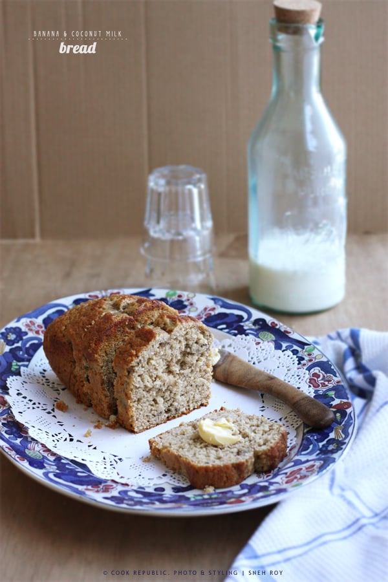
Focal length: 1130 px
Work out how far the loaf of banana bread at (131,359) is from the white paper doily at (129,447). I need it in centimeters. Roughly is fine. Say it as you would aloud.
=> six centimetres
How far is the loaf of banana bread from where the picture was taken? I need it in centimeters. Roughly is fine. Say it as you would aloud.
=> eighty-four centimetres
With the pat of butter at (218,432) as zero, what's the depth of the glass bottle at (297,184)? I need it in centimeters. Roughly is fine. Say it as you would aloud.
=> twenty-two centimetres
